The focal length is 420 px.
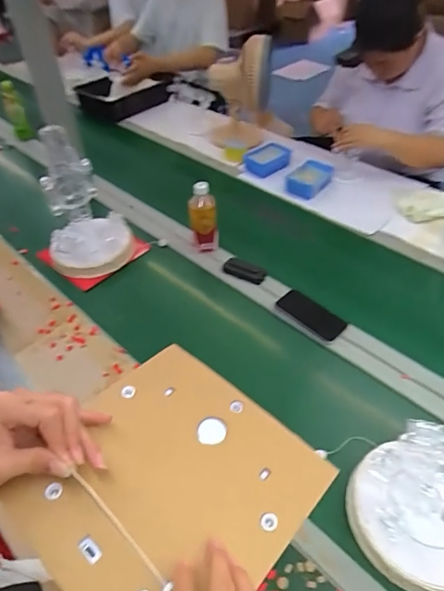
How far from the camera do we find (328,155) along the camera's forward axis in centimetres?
142.1

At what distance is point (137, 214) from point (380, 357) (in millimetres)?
779

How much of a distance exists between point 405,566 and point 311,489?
0.338 metres

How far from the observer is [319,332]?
889 millimetres

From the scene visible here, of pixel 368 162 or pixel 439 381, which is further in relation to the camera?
pixel 368 162

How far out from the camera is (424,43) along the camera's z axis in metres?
1.094

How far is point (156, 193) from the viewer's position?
1522mm

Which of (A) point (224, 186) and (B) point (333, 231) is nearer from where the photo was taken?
(B) point (333, 231)

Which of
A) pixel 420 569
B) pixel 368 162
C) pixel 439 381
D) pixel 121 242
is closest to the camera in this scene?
pixel 420 569

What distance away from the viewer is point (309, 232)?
111.8 centimetres

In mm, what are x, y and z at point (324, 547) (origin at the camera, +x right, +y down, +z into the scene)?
(151, 370, 614)

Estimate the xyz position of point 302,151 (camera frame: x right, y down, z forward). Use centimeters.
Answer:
(29.6, -52.7, 153.2)

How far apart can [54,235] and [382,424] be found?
84.6cm

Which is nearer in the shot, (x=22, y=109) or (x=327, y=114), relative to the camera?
(x=327, y=114)

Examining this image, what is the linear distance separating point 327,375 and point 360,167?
82.5 cm

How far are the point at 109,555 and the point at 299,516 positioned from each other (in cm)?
15.2

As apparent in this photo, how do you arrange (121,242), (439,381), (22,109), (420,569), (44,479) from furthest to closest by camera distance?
(22,109), (121,242), (439,381), (420,569), (44,479)

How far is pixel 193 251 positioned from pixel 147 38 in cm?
159.9

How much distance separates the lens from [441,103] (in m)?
1.182

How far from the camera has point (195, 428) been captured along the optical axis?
39.8 cm

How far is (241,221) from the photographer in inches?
47.69

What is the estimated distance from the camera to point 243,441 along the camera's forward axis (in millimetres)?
394

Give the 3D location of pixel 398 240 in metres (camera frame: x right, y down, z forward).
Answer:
(0.458, -0.142, 1.083)
